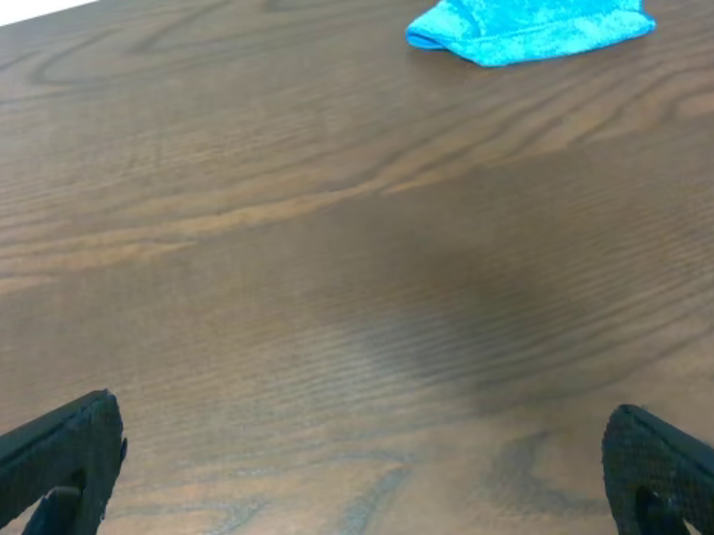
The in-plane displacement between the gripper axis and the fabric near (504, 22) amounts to 0.115 metres right and 0.077 metres up.
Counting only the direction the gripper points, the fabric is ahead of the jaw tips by 0.379 metres.
